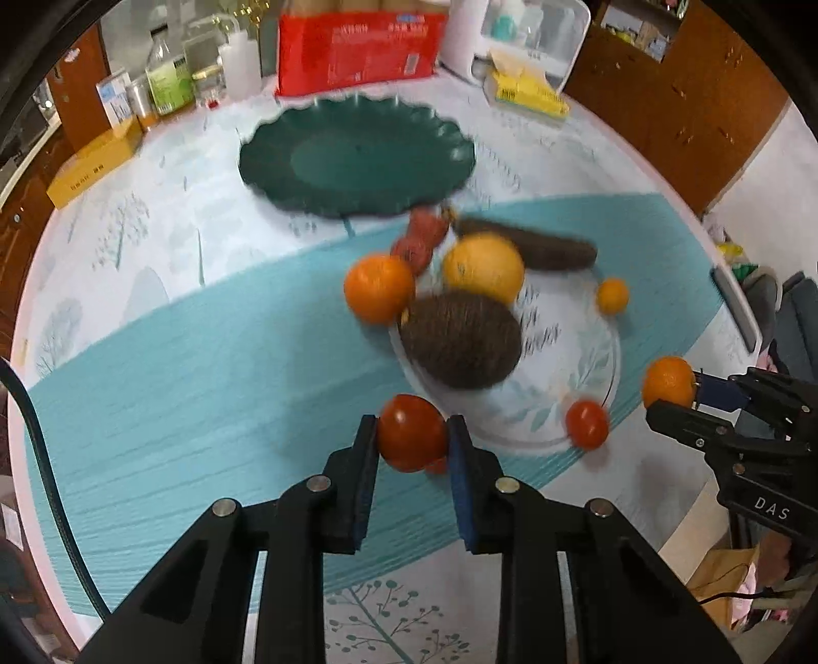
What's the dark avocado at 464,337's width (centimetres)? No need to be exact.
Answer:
7 centimetres
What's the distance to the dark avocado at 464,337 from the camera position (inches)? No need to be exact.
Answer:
6 inches
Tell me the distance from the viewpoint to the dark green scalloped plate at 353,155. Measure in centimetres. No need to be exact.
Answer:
28 centimetres
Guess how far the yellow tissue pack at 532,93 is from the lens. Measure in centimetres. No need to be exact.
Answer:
36 centimetres
